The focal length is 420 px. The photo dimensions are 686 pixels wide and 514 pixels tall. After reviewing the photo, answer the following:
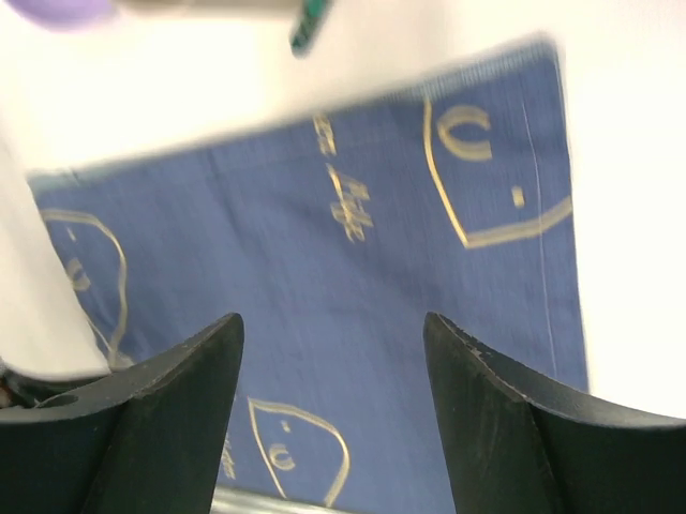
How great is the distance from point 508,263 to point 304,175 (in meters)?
0.165

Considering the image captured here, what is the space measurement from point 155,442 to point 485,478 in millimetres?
67

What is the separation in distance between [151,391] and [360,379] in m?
0.325

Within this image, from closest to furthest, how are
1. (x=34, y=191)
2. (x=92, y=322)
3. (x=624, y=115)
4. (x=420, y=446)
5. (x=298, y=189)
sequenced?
(x=624, y=115) → (x=298, y=189) → (x=420, y=446) → (x=34, y=191) → (x=92, y=322)

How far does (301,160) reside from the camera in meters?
0.321

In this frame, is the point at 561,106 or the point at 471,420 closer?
the point at 471,420

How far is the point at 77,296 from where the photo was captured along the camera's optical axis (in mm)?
515

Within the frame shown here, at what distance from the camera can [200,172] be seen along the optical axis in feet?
1.180

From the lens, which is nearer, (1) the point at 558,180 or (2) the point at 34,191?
(1) the point at 558,180

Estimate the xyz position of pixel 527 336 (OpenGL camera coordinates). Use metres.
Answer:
(0.137, -0.056, -0.309)

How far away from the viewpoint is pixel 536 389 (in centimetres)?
8.2

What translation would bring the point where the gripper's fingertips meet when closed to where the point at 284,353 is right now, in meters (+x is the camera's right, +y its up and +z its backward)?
(-0.054, -0.071, -0.263)

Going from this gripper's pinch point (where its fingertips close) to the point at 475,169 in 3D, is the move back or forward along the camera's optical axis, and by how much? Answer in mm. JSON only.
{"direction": "forward", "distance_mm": 128}

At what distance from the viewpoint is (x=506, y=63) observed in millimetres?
254

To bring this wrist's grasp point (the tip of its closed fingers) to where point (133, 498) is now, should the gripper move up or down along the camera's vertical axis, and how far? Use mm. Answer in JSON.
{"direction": "down", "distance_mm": 20}

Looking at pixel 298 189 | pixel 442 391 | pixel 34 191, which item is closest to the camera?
pixel 442 391

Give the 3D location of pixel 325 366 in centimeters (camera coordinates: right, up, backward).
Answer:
(-1.7, -10.1, -39.8)

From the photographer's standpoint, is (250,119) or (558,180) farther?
(250,119)

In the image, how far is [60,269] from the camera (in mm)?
511

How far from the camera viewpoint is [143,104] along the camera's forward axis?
372 mm

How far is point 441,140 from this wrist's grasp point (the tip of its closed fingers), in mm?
175

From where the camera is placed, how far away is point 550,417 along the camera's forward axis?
0.064 m

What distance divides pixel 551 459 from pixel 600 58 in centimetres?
25.5

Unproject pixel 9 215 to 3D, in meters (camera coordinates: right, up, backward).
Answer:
(-0.412, 0.055, -0.512)

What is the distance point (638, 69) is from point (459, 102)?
0.098m

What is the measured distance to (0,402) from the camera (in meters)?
0.358

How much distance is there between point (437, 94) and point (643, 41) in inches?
4.44
